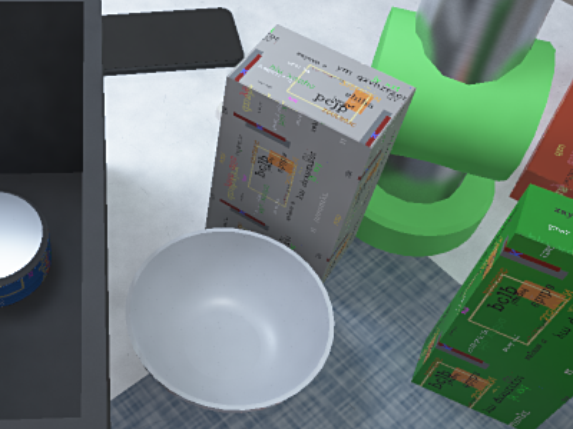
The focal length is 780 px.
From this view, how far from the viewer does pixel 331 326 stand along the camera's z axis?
509 mm

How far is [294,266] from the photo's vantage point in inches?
21.32

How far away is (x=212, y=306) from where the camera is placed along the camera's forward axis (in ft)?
1.82

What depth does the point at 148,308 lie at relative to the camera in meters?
0.52

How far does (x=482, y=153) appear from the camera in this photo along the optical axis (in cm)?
53.7

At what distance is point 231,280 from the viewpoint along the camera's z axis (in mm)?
558

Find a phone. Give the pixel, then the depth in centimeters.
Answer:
[169,42], 71.2 centimeters

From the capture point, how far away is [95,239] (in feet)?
1.23

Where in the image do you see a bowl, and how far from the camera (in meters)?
[229,319], 0.551 meters

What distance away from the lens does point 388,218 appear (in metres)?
0.59

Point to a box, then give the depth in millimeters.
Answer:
[550, 308], 445 millimeters
